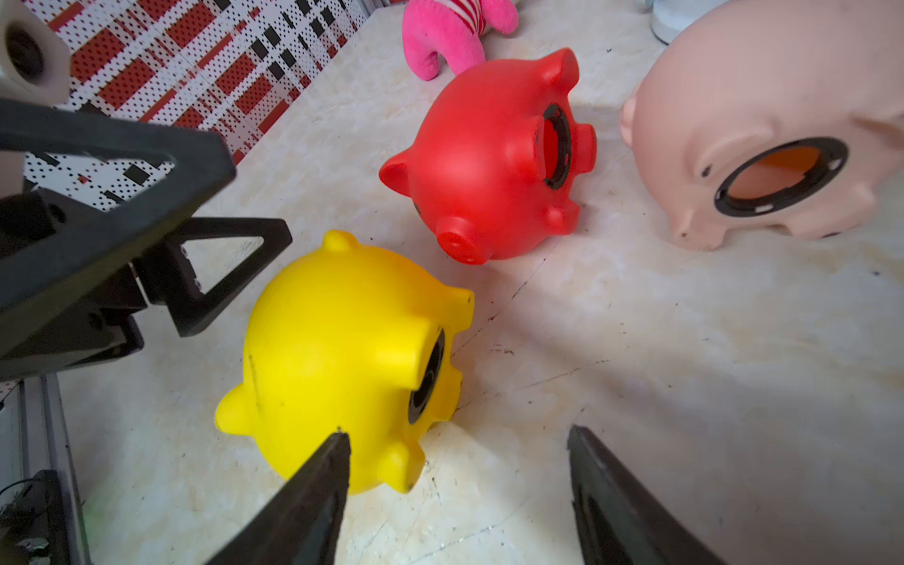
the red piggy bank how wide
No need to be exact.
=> About 5 inches across.
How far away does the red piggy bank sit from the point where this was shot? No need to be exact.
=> That's 6 inches.
